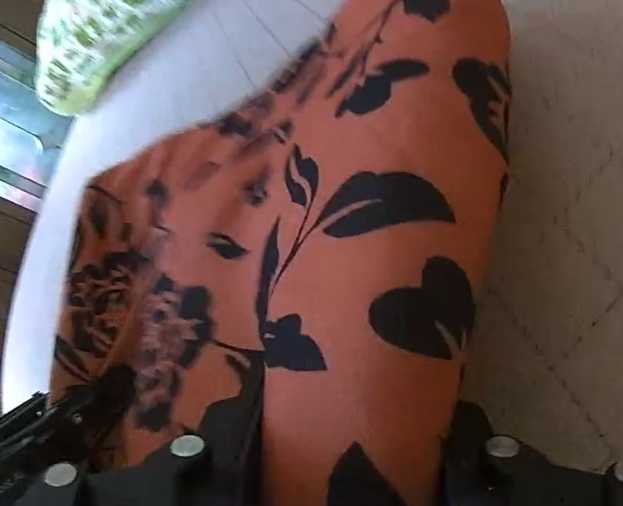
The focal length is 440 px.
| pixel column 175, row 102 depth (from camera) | 14.8 in |
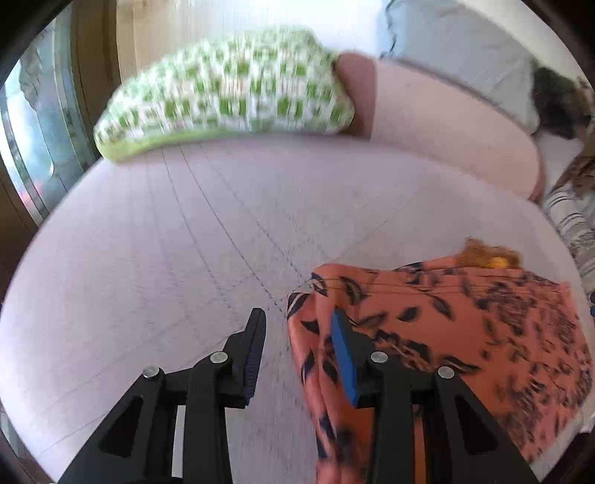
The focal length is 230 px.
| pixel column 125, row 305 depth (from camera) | 6.4 in |
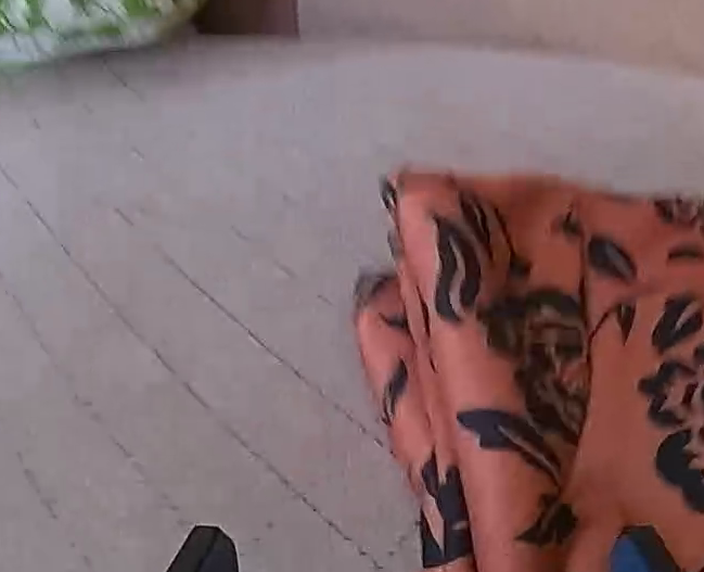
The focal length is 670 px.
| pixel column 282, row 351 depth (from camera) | 9.2 in |
